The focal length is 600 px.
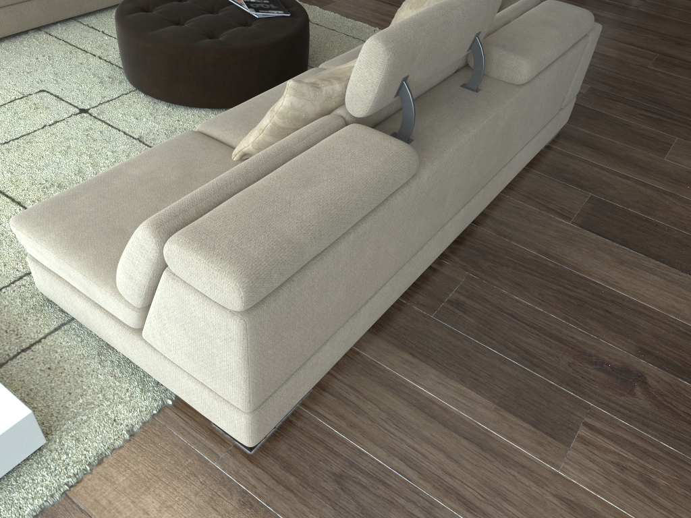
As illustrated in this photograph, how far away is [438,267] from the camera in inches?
93.9

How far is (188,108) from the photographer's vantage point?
3.13 m

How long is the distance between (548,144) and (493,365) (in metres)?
1.61

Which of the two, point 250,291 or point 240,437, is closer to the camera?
point 250,291

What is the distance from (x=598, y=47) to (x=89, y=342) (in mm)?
3953

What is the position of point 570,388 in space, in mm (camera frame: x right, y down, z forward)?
(748, 430, 1989)

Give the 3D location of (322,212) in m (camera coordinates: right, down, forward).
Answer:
(-0.06, -0.11, 1.46)

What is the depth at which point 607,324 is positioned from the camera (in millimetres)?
2225

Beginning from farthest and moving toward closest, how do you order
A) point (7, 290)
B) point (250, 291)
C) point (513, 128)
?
point (513, 128) → point (7, 290) → point (250, 291)

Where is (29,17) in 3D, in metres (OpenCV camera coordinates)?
(-1.90, -1.46, 3.60)

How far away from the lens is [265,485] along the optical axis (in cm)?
165

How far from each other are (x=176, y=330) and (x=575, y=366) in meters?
1.34

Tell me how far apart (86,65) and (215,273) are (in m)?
2.68

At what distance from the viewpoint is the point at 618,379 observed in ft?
6.67

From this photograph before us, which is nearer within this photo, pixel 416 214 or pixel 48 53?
pixel 416 214

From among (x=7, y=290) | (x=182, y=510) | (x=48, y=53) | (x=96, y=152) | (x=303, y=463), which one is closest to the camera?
(x=182, y=510)

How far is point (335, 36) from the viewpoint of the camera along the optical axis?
4.01 m

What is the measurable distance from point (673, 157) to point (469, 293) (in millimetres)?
1702

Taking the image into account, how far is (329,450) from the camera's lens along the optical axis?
175cm

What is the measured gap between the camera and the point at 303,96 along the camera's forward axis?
70.6 inches

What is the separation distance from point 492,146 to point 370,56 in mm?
785

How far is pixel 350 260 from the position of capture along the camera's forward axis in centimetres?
164

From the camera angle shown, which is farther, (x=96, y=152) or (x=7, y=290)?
(x=96, y=152)
